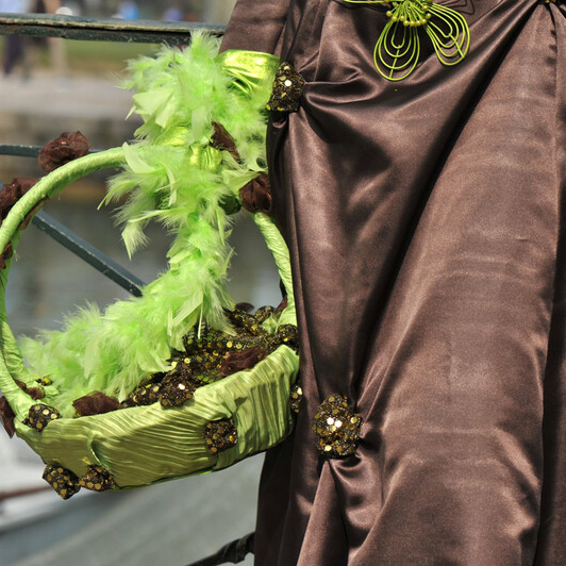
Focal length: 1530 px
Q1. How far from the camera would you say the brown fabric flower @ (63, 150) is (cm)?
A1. It's roughly 198.5 cm from the lens.

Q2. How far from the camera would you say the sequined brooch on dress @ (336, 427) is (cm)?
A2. It's roughly 187.3 cm from the lens.

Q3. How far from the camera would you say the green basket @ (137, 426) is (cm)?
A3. It's roughly 182.7 cm from the lens.

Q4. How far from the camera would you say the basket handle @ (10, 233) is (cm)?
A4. It's roughly 193.9 cm from the lens.

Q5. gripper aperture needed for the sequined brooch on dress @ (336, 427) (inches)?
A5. It's about 2.4 in across.

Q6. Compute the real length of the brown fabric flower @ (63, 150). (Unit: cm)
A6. I'd say 7.2 cm.

